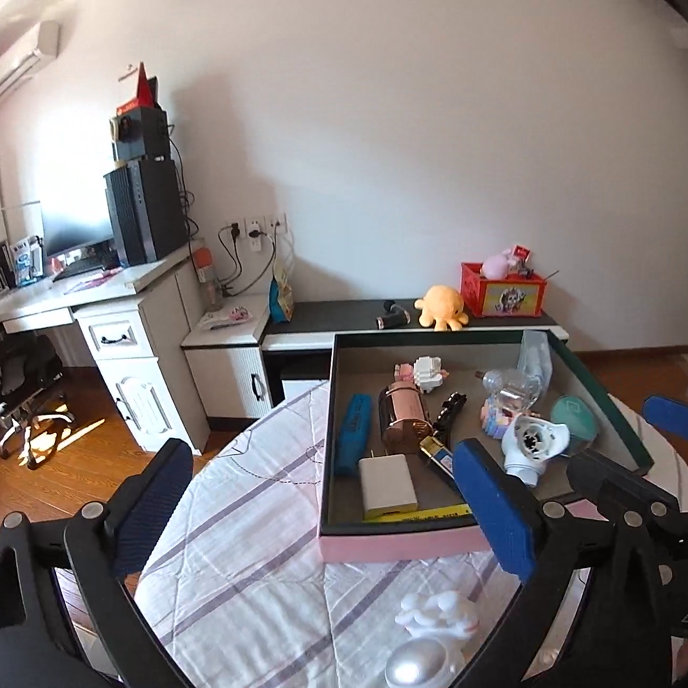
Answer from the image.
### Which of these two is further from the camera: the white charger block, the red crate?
red crate

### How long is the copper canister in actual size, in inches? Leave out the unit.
2.6

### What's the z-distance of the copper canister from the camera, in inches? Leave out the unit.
10.2

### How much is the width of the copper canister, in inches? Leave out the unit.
1.6

